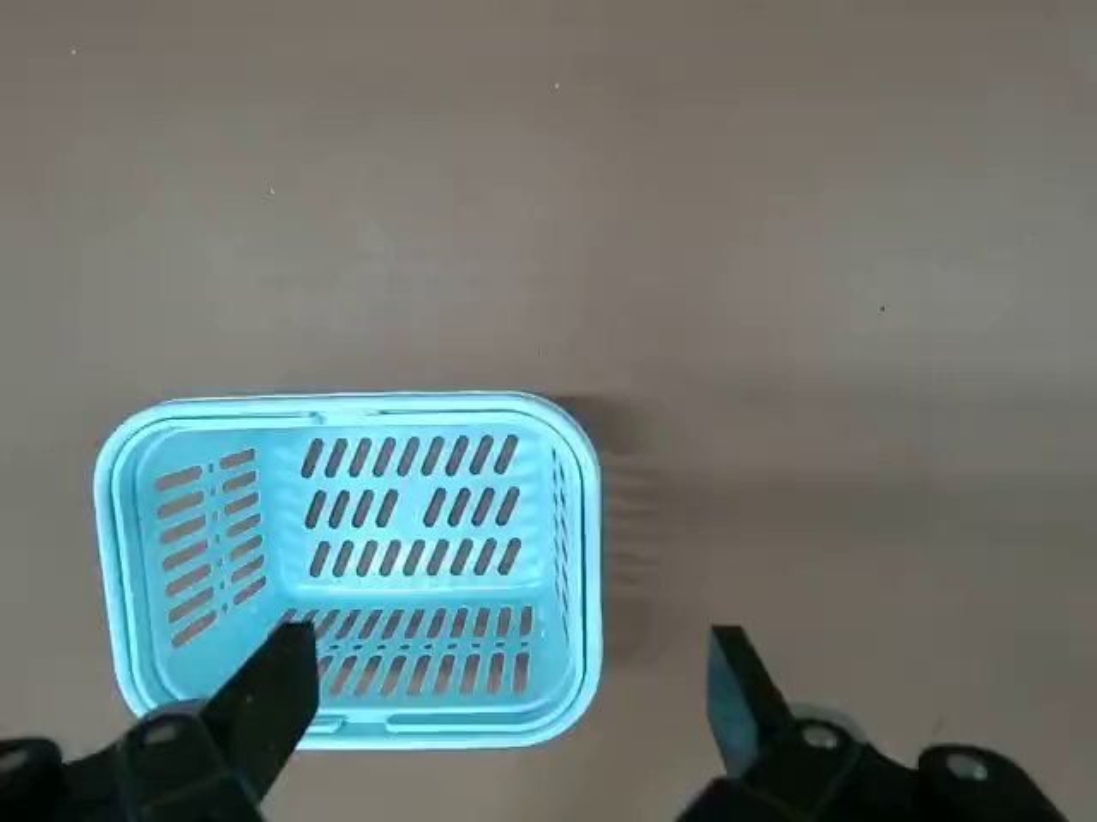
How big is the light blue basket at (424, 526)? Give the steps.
Actual size ~ 32.3 cm
Opposite edges: (102, 574), (598, 568)
Apparent size = sqrt((598 - 102)**2 + (574 - 568)**2) = 496 px
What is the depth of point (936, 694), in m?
0.617
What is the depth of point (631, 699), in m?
0.624
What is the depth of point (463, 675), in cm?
49.2
